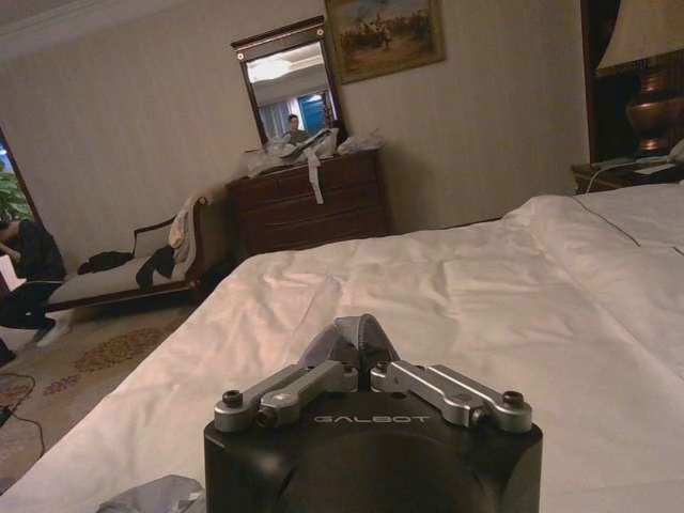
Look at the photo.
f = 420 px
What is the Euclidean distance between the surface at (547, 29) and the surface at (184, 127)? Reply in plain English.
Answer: Somewhere around 2.98 metres.
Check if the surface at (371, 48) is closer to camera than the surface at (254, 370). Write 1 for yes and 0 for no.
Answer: 0
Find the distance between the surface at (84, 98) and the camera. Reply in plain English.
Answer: Looks like 3.65 metres.
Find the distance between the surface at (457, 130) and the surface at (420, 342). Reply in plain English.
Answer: Just about 2.90 metres.
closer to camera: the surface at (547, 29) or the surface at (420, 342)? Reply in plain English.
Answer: The nearer one is the surface at (420, 342).
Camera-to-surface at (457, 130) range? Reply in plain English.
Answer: Maybe 3.34 metres.
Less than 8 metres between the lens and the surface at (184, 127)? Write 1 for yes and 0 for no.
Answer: 1
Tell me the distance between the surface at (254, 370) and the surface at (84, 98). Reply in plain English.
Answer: ~3.84 metres
